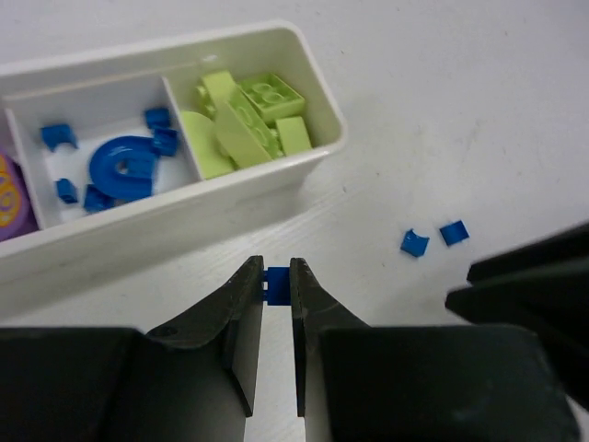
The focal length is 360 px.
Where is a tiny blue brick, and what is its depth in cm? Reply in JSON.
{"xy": [455, 234], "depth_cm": 28.2}
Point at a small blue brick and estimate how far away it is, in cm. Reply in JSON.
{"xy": [414, 244], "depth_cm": 27.1}
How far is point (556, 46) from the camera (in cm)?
38.7
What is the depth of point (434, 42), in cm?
34.5
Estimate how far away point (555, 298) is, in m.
0.150
